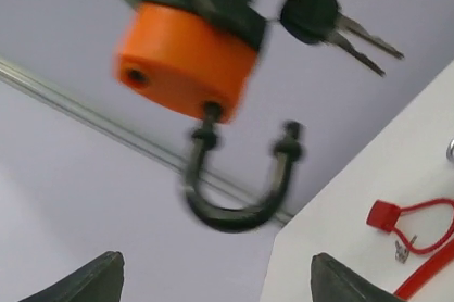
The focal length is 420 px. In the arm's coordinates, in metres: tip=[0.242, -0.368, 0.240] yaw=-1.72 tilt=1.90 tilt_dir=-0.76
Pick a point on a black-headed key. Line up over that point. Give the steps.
Black-headed key: at (313, 16)
Spot straight below the gripper: below the image
Error right in the image ≈ 0.091 m
Error up in the image ≈ 0.024 m
Image right, in the arm's axes = (cos(yaw), sin(yaw)) = (cos(-1.72), sin(-1.72)) = (-0.149, -0.989)
Image up, in the arm's axes = (-sin(yaw), cos(yaw)) = (0.989, -0.149)
Move = error right × image right + error up × image up = 0.091 × (-0.149, -0.989) + 0.024 × (0.989, -0.149) = (0.010, -0.094) m
Target = tip + move = (0.242, -0.368) + (0.010, -0.094) = (0.252, -0.462) m
Distance to move = √(0.010² + (-0.094)²) = 0.095 m
Lined up to begin with (within 0.02 m)? 0.095 ≥ 0.02, so no
